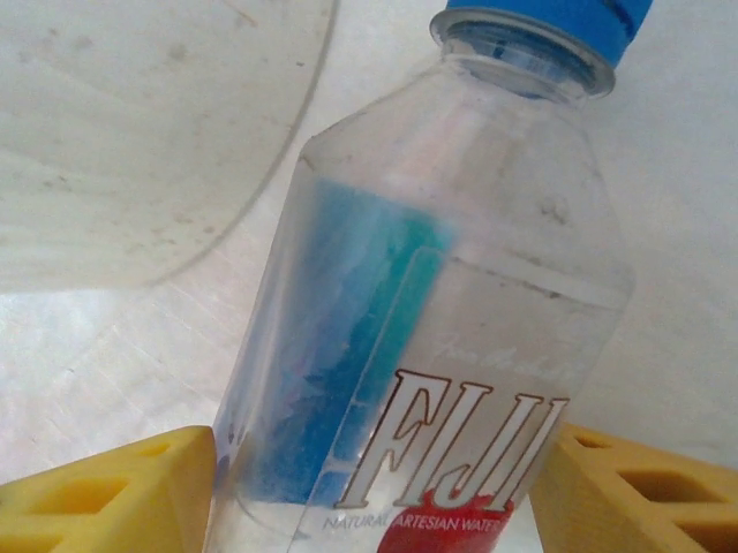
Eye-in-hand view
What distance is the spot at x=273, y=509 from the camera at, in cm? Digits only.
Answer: 6.9
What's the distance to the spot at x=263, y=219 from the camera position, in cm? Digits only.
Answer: 15.0
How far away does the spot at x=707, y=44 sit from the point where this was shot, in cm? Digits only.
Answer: 9.0
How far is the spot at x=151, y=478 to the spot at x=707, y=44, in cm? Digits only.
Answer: 12.9
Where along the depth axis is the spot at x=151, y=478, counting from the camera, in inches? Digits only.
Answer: 2.7
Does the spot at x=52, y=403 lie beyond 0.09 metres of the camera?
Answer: yes
